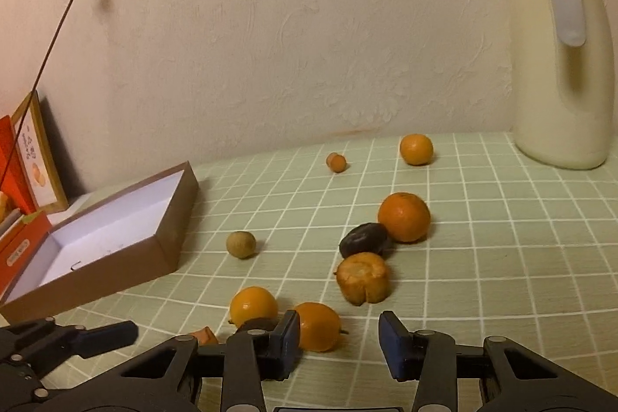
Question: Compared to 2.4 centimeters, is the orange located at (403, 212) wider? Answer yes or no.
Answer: yes

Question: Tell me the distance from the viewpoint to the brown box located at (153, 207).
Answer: 44.9 centimeters

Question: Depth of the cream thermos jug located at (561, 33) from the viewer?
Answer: 18.8 centimeters

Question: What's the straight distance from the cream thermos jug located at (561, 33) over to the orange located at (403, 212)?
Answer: 21.6 centimeters

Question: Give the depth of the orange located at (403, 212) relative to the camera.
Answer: 24.8 centimeters

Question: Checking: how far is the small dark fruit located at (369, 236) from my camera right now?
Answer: 24.1 centimeters

